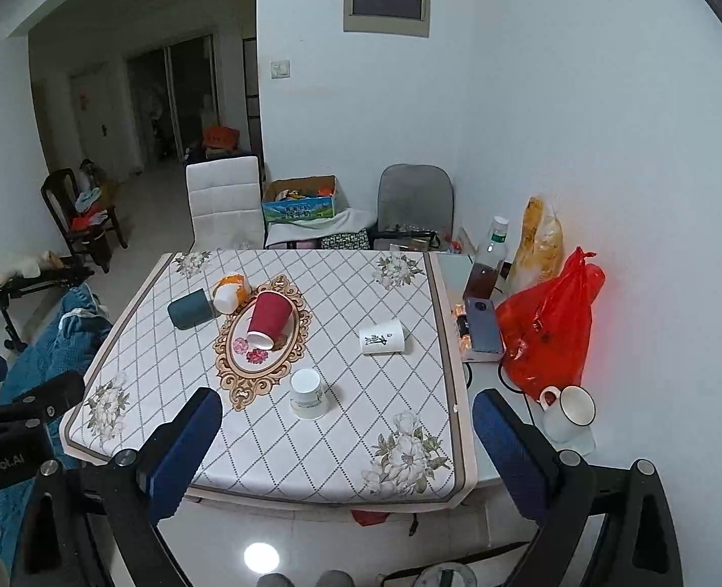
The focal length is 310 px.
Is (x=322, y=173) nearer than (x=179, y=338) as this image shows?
No

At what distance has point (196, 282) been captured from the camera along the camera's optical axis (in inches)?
34.35

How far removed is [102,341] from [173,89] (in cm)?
394.7

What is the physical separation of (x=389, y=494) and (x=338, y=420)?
185 millimetres

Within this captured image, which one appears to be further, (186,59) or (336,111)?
(186,59)

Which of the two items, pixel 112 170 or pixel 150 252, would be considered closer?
pixel 150 252

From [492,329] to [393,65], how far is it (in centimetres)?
110.6

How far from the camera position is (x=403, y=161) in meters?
1.347

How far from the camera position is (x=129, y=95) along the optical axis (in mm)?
2961

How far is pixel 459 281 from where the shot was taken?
0.944 metres

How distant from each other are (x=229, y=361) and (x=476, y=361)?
58.7cm

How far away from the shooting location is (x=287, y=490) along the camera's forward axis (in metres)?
0.476

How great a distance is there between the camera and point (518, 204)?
35.69 inches

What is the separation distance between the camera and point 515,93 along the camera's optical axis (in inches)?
31.53

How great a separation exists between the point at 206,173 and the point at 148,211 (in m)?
2.306

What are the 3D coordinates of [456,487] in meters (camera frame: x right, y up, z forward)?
(0.186, -0.364, 0.491)

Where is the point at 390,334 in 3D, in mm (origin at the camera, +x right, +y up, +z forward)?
(67, -92, 707)

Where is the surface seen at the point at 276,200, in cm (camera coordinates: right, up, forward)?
(-41.1, 46.1, 145.4)

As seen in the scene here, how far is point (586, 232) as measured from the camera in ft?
1.912

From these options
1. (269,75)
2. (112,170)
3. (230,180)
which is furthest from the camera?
(112,170)

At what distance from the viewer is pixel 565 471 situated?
0.211 ft

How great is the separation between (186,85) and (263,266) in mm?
4170

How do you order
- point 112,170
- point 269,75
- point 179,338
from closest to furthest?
1. point 179,338
2. point 269,75
3. point 112,170
